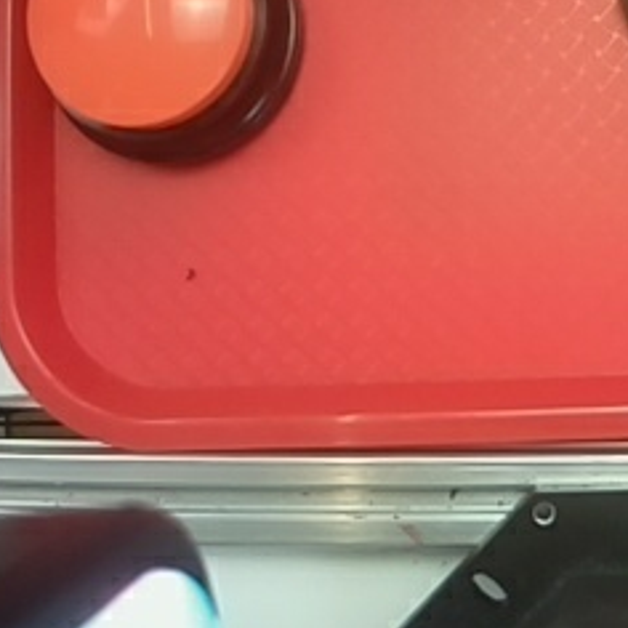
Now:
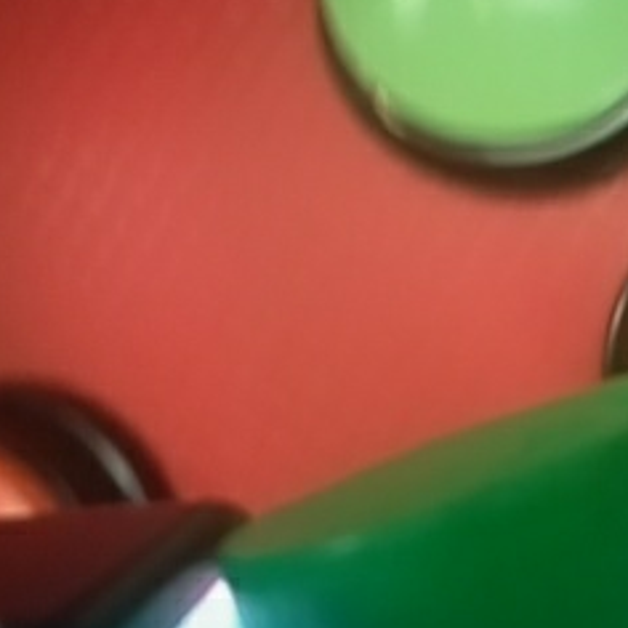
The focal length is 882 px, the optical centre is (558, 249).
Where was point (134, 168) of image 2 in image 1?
out of view
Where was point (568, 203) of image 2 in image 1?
out of view
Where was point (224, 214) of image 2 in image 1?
out of view
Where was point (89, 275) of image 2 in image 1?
out of view
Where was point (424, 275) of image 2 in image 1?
out of view
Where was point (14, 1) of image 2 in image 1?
out of view
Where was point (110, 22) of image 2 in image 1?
out of view
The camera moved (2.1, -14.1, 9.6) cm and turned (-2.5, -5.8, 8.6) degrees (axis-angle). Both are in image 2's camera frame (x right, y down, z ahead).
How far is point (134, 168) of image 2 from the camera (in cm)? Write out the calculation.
Same point in image 1: out of view, so can't triangulate
Depth ≈ 20.1 cm
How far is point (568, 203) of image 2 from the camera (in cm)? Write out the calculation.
Same point in image 1: out of view, so can't triangulate
Depth ≈ 19.2 cm
